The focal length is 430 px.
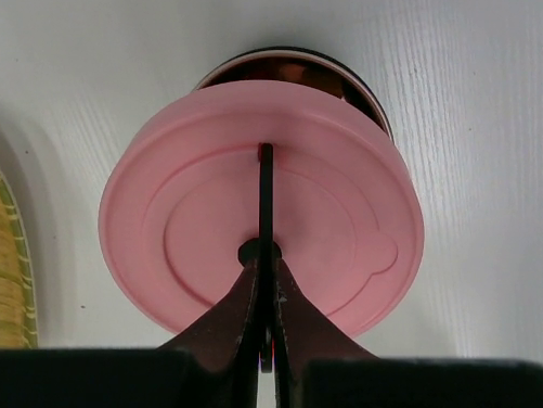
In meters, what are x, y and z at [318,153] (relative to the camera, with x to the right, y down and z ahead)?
(0.015, -0.016, 0.138)

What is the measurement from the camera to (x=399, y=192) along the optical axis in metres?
0.144

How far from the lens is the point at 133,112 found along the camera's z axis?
284 mm

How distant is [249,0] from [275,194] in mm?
157

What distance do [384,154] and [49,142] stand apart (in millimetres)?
251

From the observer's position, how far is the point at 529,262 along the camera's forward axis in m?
0.302

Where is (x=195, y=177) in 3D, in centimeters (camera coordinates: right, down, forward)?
(-2.6, -0.9, 14.6)

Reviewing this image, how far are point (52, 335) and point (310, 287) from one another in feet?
0.977

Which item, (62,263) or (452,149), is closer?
(452,149)

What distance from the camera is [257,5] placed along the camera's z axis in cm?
25.2

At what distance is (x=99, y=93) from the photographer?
0.921ft

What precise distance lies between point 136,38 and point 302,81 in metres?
0.123

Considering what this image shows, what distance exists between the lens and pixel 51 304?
353 mm

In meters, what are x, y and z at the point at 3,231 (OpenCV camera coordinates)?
(-0.194, 0.020, 0.308)

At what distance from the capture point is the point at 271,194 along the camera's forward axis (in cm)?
13.4

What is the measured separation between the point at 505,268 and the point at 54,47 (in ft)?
1.130

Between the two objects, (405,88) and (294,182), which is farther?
(405,88)

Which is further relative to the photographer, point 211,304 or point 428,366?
point 211,304

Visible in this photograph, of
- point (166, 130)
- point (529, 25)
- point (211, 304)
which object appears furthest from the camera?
point (529, 25)

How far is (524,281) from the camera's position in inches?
12.13

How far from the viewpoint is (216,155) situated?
0.141 m

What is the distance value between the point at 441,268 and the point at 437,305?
0.033 meters

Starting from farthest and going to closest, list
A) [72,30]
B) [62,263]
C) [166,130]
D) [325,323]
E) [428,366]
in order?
[62,263] > [72,30] > [166,130] > [325,323] > [428,366]
